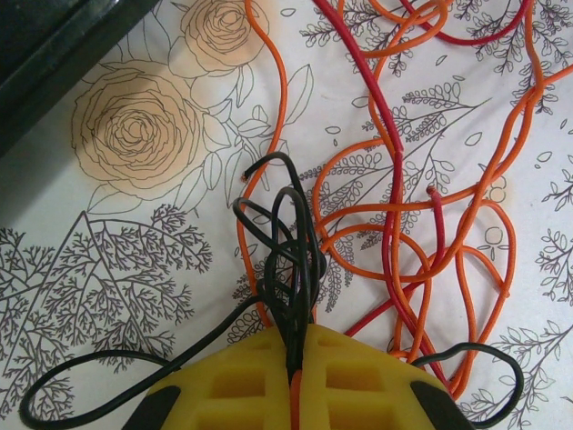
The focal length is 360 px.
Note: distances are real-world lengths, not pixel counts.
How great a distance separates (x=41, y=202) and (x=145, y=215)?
1.19 inches

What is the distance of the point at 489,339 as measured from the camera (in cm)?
10.5

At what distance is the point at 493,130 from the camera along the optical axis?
0.11 meters

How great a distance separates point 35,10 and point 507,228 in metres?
0.13

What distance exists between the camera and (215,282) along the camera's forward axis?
0.10m

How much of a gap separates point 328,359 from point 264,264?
0.04m

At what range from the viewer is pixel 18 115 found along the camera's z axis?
0.247ft

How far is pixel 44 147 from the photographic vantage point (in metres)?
0.10

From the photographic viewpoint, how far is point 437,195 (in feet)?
0.35

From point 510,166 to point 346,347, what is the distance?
79 millimetres

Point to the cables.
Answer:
[438,224]

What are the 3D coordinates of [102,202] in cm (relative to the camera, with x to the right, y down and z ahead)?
(-5.4, -0.4, 10.3)

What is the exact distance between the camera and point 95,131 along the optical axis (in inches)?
4.13

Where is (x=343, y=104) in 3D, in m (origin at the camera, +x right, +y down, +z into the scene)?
(0.018, -0.034, 0.109)

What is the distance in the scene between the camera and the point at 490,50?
0.370ft
